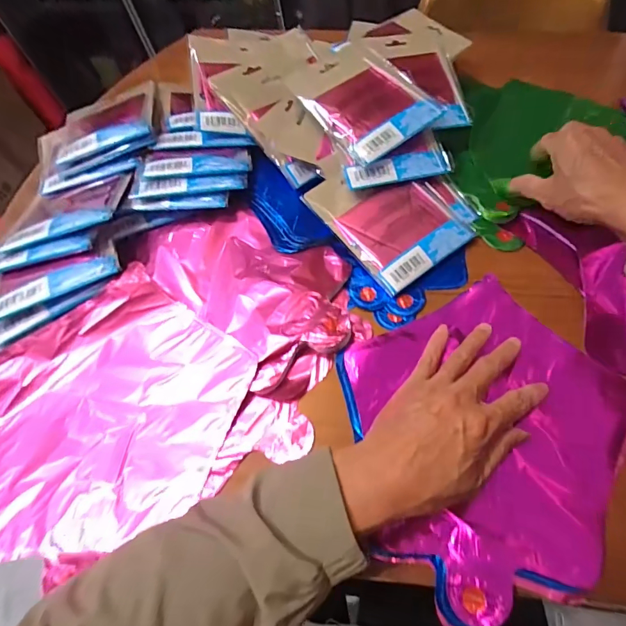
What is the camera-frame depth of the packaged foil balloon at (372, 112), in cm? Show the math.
Opposite edges: (329, 54), (404, 142)
Real size parallel to the image plane ≈ 13.0 cm
Size in pixels = sqrt((404 - 329)^2 + (142 - 54)^2) = 116 px
Focal length ≈ 400 px
Distance = focal length * real size / size in pixels = 400 * 13.0 / 116 = 44.8 cm
